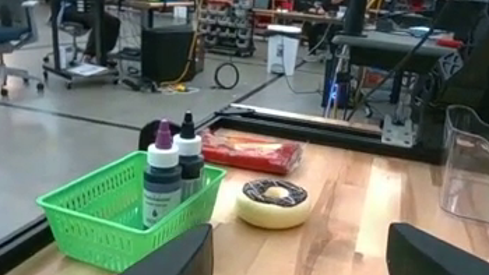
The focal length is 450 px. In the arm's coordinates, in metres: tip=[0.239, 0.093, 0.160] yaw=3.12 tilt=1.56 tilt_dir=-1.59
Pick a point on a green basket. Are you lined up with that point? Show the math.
Green basket: at (126, 207)
Going straight down, the gripper lands: below the picture
Error right in the picture ≈ -0.148 m
Error up in the picture ≈ 0.343 m
Picture right, in the arm's axes = (cos(yaw), sin(yaw)) = (cos(3.12), sin(3.12)) = (-1.000, 0.022)
Picture up, in the arm's axes = (-sin(yaw), cos(yaw)) = (-0.022, -1.000)
Move = error right × picture right + error up × picture up = -0.148 × (-1.000, 0.022) + 0.343 × (-0.022, -1.000) = (0.140, -0.346) m
Goal = tip + move = (0.239, 0.093) + (0.140, -0.346) = (0.379, -0.253) m
Distance to move = √(0.140² + (-0.346)²) = 0.373 m
Lined up (within 0.02 m)? 0.373 ≥ 0.02, so no
